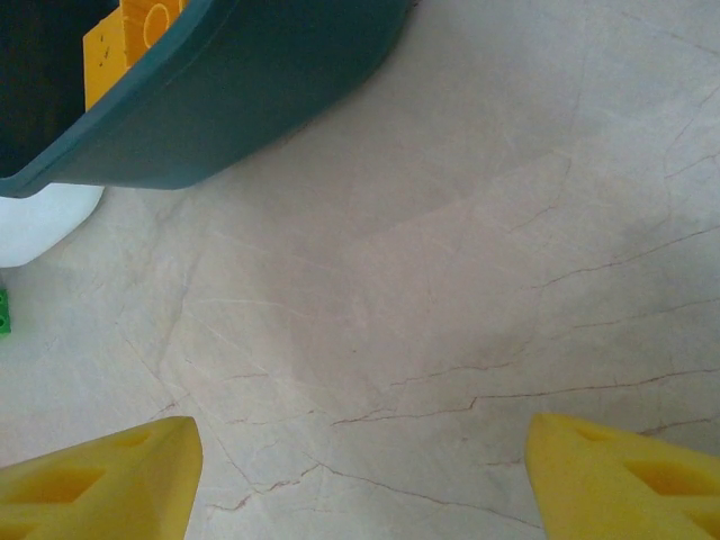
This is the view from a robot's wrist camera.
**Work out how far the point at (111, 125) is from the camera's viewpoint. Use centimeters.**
9.9cm

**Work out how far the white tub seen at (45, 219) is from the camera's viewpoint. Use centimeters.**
20.3cm

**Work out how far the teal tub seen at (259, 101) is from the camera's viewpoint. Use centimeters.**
12.0cm

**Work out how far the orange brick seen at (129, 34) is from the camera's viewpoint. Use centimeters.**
14.9cm

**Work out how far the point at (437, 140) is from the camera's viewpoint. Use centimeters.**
12.3cm

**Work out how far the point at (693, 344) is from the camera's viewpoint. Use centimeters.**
9.1cm

